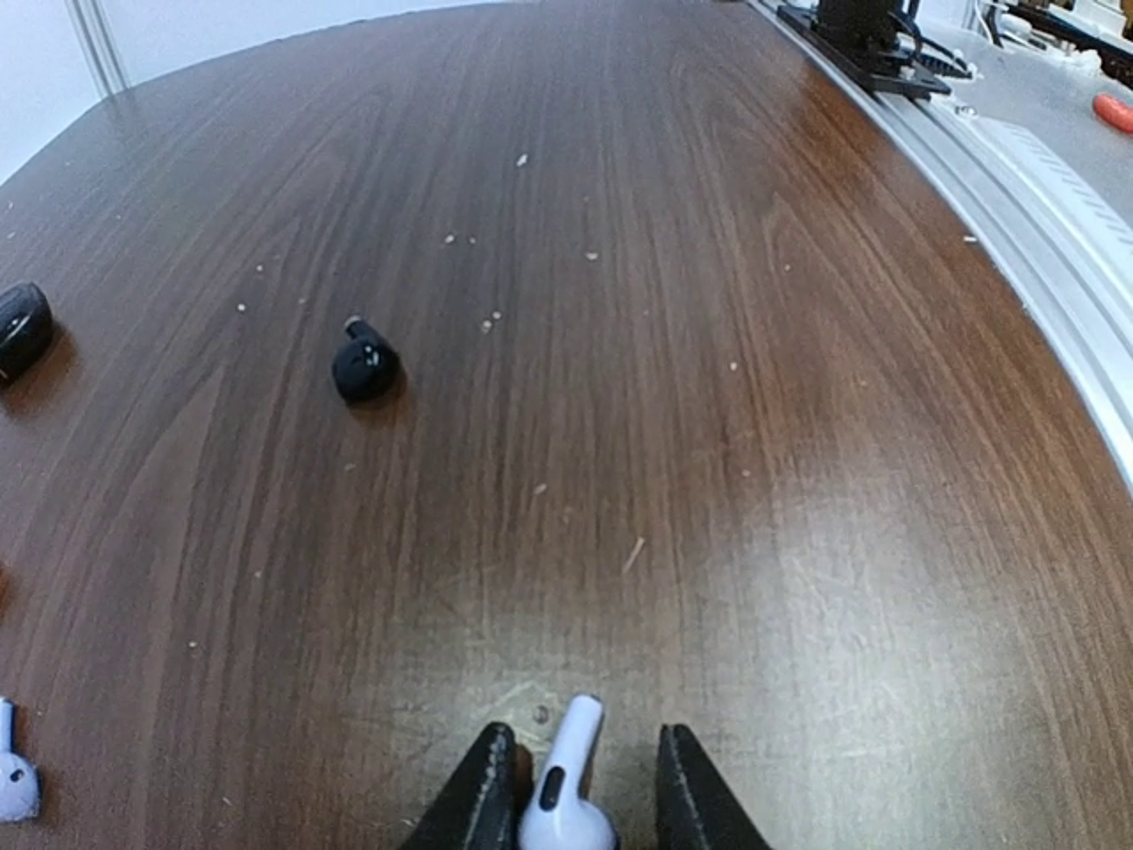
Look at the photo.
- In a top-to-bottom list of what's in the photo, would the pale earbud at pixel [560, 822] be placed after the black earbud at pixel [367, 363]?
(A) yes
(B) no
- (A) yes
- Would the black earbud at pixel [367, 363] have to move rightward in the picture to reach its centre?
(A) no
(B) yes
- (B) yes
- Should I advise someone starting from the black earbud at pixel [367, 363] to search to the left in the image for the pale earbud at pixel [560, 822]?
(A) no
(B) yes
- (A) no
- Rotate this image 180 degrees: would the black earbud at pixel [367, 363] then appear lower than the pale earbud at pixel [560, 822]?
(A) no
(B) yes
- (B) yes
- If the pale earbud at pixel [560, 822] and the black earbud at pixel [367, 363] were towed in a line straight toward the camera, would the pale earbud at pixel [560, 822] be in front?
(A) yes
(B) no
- (A) yes
